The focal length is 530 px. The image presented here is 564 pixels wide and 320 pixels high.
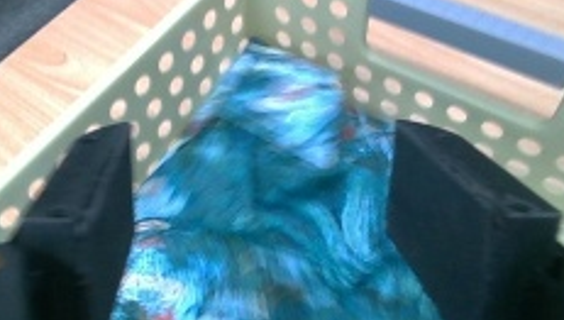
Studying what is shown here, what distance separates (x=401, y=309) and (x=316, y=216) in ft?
0.151

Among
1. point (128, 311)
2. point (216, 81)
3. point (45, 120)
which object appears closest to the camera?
point (128, 311)

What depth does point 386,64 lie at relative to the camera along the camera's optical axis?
238 mm

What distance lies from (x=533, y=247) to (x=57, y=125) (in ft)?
0.552

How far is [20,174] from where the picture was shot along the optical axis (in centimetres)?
18.4

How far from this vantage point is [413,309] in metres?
0.200

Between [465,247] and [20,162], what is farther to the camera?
[20,162]

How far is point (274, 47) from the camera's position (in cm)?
27.0

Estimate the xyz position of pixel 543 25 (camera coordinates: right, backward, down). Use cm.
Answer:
(14.2, -30.6, -7.4)

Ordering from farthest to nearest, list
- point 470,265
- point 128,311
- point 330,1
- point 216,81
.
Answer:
point 216,81 → point 330,1 → point 128,311 → point 470,265

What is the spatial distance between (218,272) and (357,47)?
0.115 m

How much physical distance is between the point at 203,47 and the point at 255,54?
3.1 cm

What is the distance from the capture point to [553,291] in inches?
2.87

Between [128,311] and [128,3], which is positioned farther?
[128,3]

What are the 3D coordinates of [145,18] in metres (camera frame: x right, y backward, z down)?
(-0.091, -0.338, -0.094)

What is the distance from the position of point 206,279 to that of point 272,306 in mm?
28

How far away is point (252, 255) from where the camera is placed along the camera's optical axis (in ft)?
0.711

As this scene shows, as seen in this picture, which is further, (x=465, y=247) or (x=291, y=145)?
(x=291, y=145)

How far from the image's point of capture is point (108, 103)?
20.5 centimetres

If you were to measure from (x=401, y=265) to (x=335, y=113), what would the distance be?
2.62 inches

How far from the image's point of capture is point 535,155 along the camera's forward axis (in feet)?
0.737

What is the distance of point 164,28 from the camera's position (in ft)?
0.704

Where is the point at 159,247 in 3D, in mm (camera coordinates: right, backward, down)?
(-51, -217, 36)
